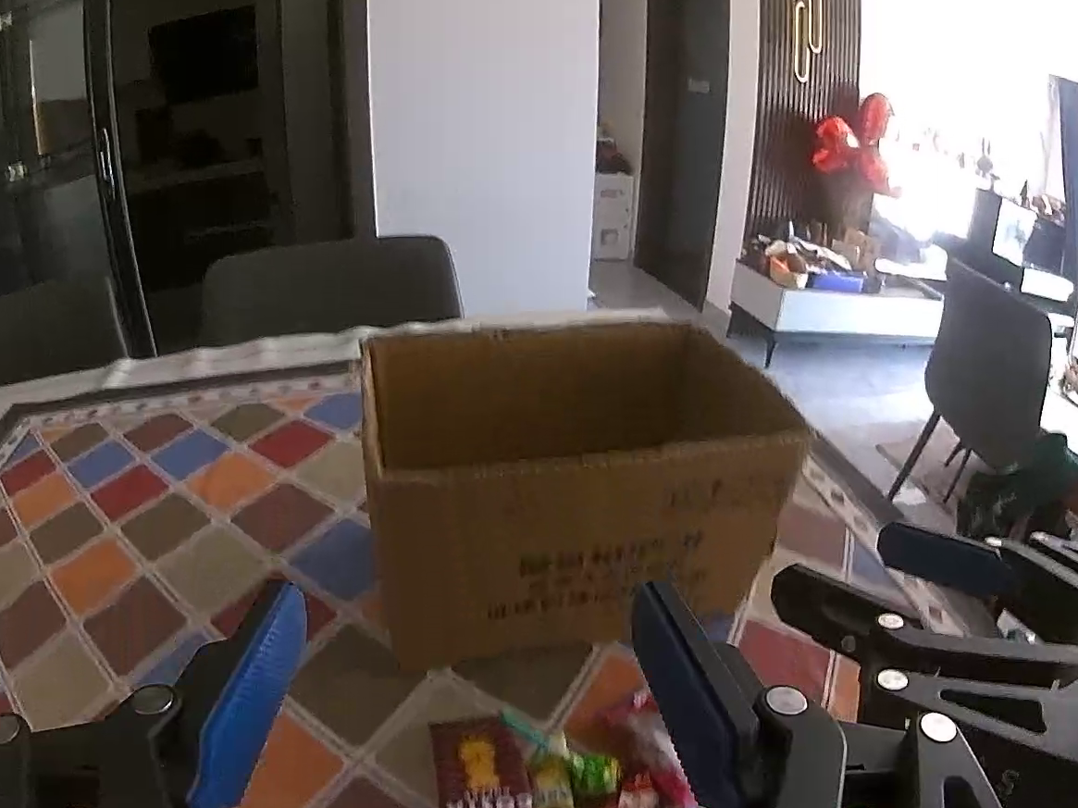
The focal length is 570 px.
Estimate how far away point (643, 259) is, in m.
3.502
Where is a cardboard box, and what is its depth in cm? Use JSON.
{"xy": [544, 473], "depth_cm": 23.7}
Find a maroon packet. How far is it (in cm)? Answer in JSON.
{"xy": [487, 803], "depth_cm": 21.4}
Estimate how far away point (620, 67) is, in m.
3.106
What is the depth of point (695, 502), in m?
0.263
